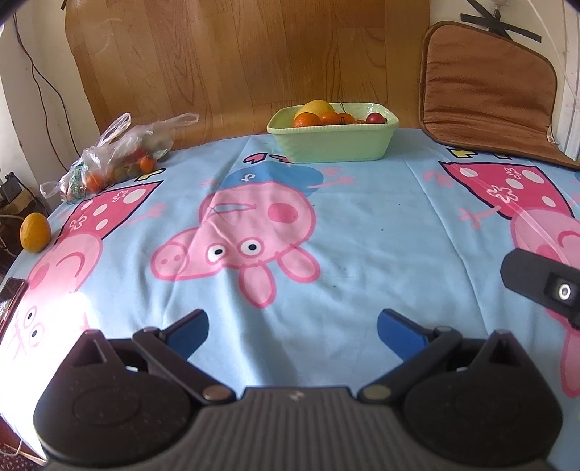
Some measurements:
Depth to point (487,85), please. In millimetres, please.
369
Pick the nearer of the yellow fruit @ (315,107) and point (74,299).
point (74,299)
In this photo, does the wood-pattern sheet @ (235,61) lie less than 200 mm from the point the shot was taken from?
No.
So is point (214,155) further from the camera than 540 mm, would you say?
No.
